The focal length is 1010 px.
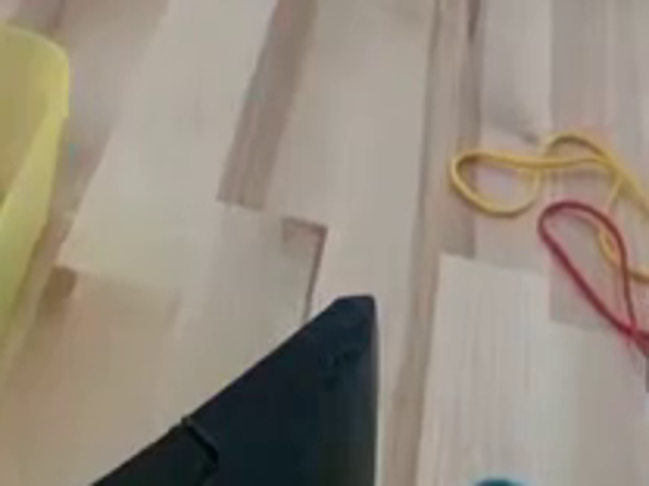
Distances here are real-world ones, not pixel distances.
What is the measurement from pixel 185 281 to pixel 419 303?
0.273 ft

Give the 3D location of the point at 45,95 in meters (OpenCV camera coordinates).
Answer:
(-0.088, -0.048, 0.328)

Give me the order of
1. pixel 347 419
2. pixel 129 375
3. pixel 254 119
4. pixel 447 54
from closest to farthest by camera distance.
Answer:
pixel 347 419 < pixel 129 375 < pixel 254 119 < pixel 447 54

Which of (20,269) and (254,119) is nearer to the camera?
(20,269)

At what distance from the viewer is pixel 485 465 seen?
0.333 m

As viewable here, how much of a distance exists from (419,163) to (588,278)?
0.269ft

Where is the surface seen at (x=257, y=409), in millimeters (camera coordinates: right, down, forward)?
(-5, 13, 79)

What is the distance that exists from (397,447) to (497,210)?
0.115 meters

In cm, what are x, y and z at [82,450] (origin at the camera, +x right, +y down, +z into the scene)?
(-7.1, 6.1, 31.4)

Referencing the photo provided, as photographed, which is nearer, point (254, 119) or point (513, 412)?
point (513, 412)

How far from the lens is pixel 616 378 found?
36.2 centimetres

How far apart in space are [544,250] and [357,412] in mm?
317

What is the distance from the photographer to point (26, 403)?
32.1 cm

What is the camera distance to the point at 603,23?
492 mm

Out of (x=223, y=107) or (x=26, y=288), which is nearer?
(x=26, y=288)

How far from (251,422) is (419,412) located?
0.269 m

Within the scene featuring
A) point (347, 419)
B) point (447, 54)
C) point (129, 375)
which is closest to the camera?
point (347, 419)

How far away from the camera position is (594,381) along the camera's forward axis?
0.359 m

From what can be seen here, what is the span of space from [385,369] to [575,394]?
69mm

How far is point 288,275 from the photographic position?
0.366m

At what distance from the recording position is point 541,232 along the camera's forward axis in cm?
39.8

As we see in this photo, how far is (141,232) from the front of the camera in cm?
36.6

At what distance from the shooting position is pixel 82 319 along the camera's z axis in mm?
341
